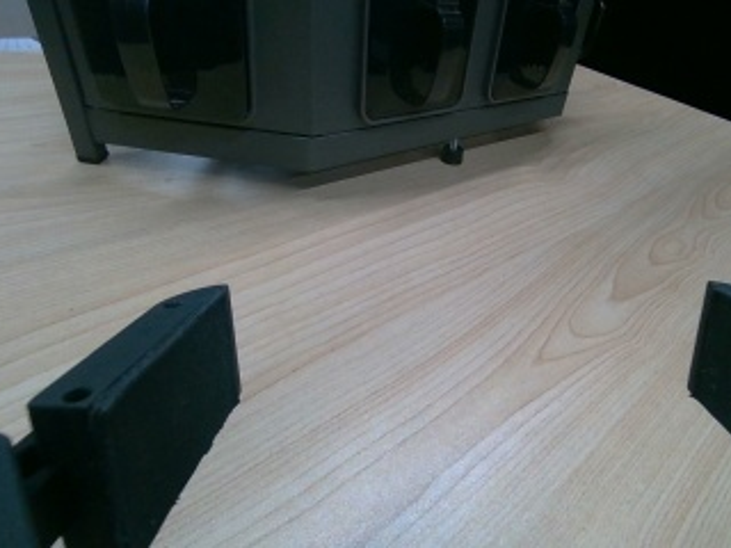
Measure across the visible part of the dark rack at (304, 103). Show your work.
Actual size ≈ 36.0 cm
Opposite edges: (55, 85), (567, 85)
Size in the image = 567 − 55 = 512 px
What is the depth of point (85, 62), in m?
0.262
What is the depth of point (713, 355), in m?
0.093
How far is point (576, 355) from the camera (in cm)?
23.0
